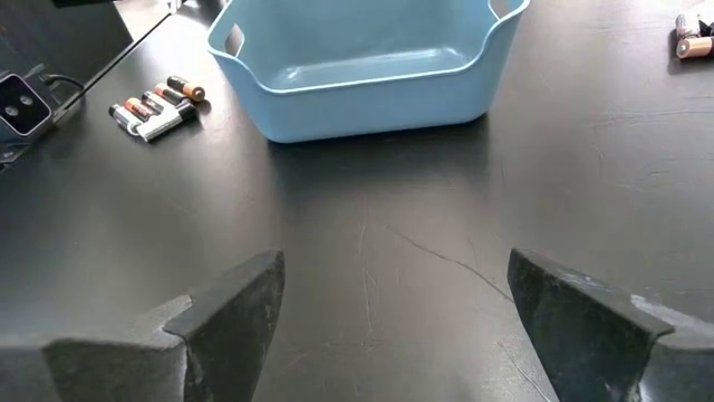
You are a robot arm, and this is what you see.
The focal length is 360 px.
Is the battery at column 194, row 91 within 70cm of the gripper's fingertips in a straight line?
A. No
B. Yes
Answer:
B
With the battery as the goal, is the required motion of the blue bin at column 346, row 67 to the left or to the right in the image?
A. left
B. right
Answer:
A
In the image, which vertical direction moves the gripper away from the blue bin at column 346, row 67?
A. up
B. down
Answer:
B
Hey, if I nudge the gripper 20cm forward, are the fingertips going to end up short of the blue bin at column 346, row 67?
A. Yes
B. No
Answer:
A
